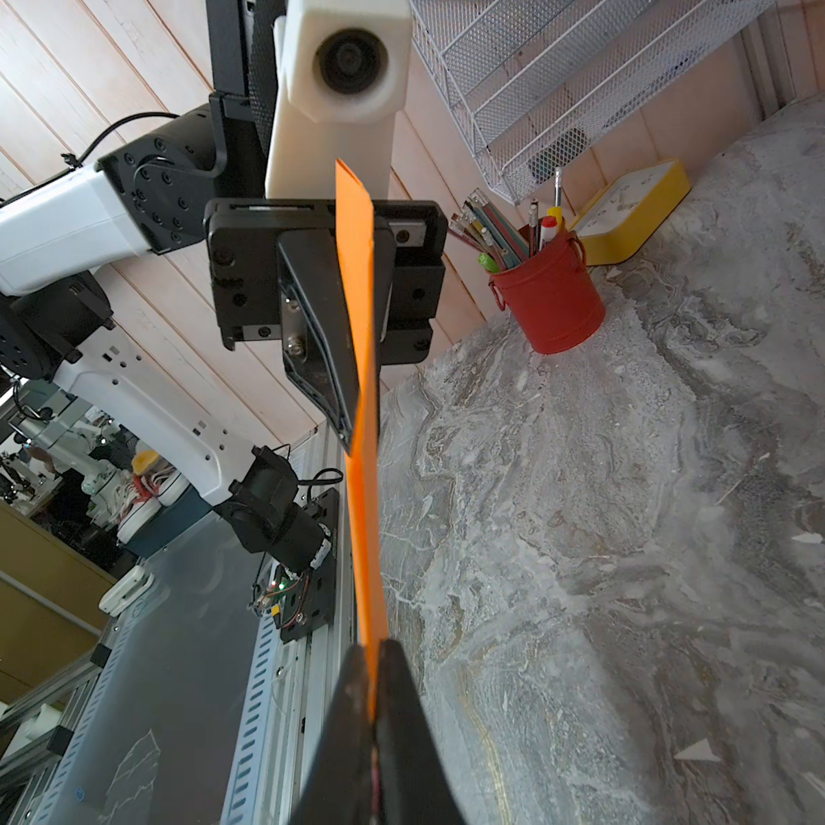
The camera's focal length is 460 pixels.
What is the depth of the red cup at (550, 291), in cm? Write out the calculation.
True size ≈ 11.1 cm
Endpoints: (530, 259), (581, 341)
Size in pixels = √((581 - 530)² + (341 - 259)²) = 97 px
Depth = focal length × true size / size in pixels = 460 × 11.1 / 97 = 52.6 cm
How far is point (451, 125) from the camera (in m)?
0.63
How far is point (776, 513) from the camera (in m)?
0.29
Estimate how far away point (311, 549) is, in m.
0.54
